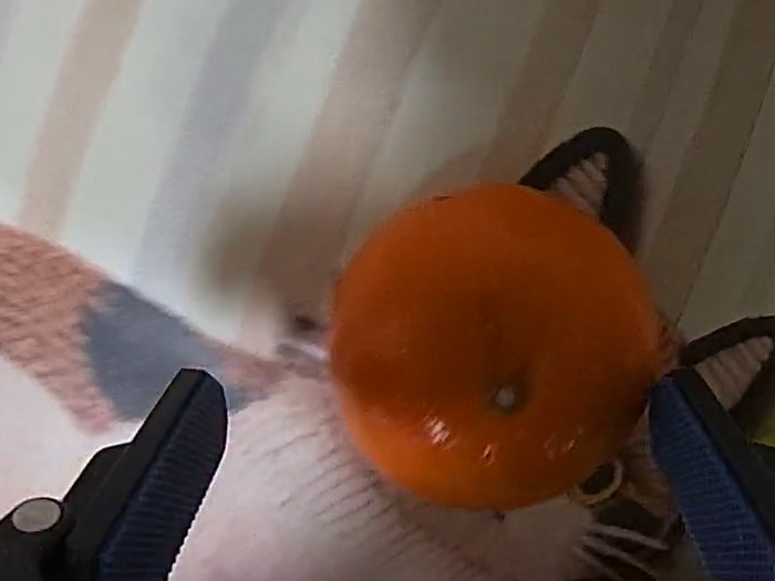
**Is the breadth of the large orange at (494,323) smaller than 26 millimeters? Return a boolean.**
false

**What's the depth to the large orange at (494,323) in mm? Roughly is fine. Answer in a sentence.**
The large orange at (494,323) has a depth from the camera of 109 millimeters.

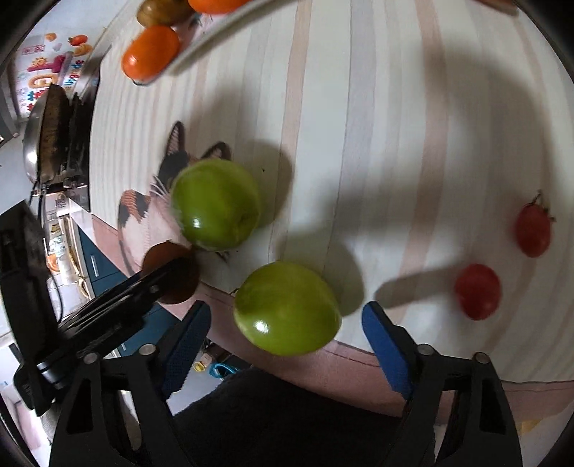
**Is the breadth of the green fruit at (286,311) smaller than 20 millimeters? Return a boolean.**
false

**What's the depth to the dark brownish fruit at (160,253) in mm? Roughly is fine. Answer in a sentence.**
The dark brownish fruit at (160,253) has a depth from the camera of 162 millimeters.

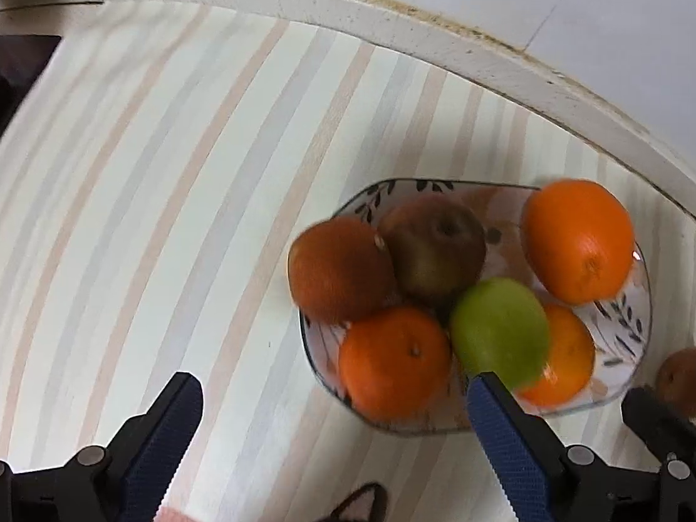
**Is the breadth of the brownish fruit at (342,278) smaller than 30 millimeters? Return a boolean.**
false

**What's the depth to the green fruit at (498,326) in mm? Roughly is fine. Answer in a sentence.**
The green fruit at (498,326) has a depth from the camera of 169 millimeters.

